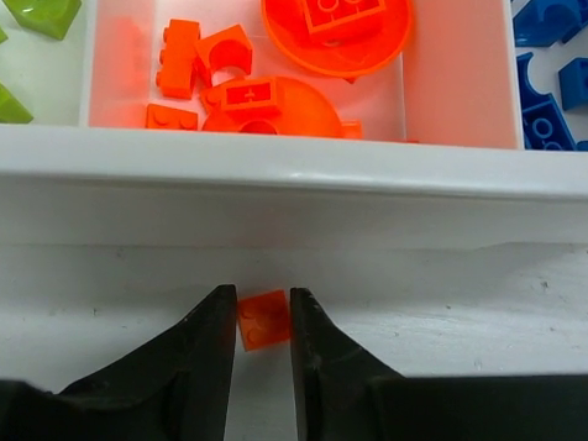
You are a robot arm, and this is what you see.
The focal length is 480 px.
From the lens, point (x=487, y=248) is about 16.6cm away.
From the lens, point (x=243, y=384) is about 14.8cm away.
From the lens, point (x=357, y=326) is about 15.5cm away.
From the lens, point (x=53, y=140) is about 6.2cm away.
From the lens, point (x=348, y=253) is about 16.0cm away.
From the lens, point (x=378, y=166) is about 6.7cm away.
